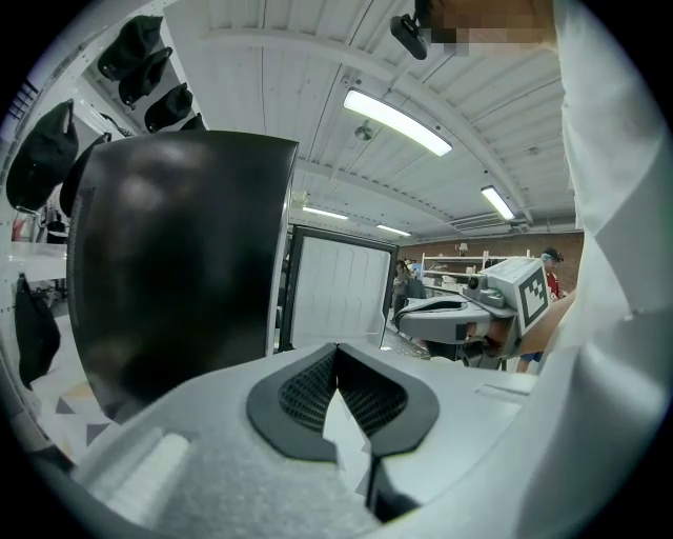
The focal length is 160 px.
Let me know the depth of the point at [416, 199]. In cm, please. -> I'd say 335.0 cm.
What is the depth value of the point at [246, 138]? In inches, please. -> 5.0 in, roughly.
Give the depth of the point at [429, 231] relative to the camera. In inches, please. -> That's 172.5 in.
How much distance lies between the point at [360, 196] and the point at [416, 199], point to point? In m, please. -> ~1.365 m
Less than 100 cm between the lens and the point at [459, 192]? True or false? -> false
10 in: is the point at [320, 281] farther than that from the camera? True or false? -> true
